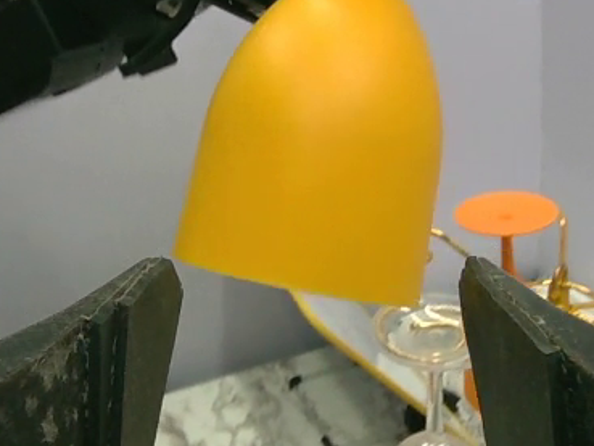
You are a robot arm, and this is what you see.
distant one of point column 139, row 335, point column 227, row 189: Point column 227, row 189
point column 224, row 4 distance from lens: 25.1 cm
point column 113, row 425 camera depth: 10.9 cm
depth at point column 264, row 7: 24.8 cm
range delta point column 420, row 23 minus point column 41, row 350: 76.2 cm
d(point column 264, row 7, point column 41, row 350): 18.8 cm
